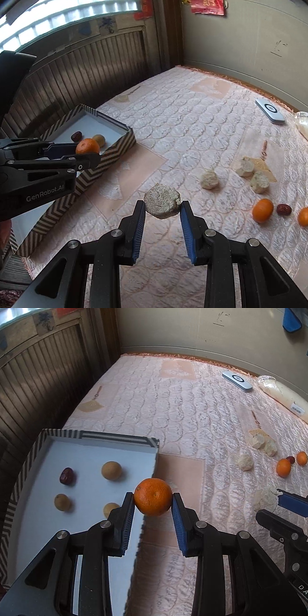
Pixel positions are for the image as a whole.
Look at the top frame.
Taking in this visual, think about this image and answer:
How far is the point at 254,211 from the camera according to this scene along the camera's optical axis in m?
0.152

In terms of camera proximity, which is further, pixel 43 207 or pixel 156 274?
pixel 43 207

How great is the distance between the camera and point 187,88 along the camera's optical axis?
402 millimetres

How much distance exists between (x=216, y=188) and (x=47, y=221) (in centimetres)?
27.5

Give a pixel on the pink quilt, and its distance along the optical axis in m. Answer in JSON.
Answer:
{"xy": [182, 123], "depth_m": 0.300}

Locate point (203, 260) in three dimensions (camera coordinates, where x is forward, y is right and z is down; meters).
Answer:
(0.058, 0.026, 0.055)

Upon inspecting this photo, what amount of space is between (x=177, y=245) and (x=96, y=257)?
0.442ft

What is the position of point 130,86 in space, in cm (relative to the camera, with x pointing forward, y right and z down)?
(60.1, -10.5, -30.4)

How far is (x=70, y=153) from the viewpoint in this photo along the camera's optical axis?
0.169 meters

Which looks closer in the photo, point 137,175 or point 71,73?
point 137,175

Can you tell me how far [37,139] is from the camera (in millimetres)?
145

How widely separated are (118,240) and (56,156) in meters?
0.140

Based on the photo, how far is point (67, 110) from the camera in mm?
428

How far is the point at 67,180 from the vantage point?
10.0cm

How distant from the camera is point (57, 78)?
34.1cm

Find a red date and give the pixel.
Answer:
(283, 209)

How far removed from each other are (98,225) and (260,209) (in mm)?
228

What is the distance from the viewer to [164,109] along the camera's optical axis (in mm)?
340
